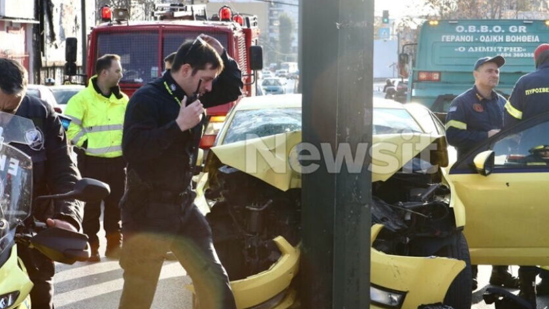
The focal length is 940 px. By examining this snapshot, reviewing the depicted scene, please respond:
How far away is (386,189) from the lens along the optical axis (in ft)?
21.7

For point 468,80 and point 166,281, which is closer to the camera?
point 166,281

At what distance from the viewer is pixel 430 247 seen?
5944mm

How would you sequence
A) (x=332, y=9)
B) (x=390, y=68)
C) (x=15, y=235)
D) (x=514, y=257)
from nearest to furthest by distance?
(x=15, y=235)
(x=332, y=9)
(x=514, y=257)
(x=390, y=68)

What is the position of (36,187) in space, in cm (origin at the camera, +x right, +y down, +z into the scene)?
(-108, 15, 429)

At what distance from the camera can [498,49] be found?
15.5 m

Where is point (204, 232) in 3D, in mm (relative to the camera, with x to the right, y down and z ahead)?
(-347, 384, 4656)

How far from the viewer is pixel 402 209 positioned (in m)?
6.03

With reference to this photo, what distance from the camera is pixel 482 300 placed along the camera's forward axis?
281 inches

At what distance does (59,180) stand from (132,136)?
0.40 m

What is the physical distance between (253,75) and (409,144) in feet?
32.9

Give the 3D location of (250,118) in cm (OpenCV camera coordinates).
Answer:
(-18, -27, 704)

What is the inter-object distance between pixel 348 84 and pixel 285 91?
47573 millimetres

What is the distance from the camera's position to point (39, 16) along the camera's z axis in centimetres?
3907

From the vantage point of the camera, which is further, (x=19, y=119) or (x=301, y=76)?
(x=301, y=76)

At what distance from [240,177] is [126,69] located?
7.24 m

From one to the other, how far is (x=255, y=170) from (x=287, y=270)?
633 millimetres

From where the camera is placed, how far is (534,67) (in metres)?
15.2

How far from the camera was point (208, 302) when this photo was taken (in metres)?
4.58

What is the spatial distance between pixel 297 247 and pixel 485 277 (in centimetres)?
299

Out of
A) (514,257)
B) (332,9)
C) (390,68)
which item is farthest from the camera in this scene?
(390,68)

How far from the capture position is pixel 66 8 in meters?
44.1

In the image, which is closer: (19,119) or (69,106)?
(19,119)
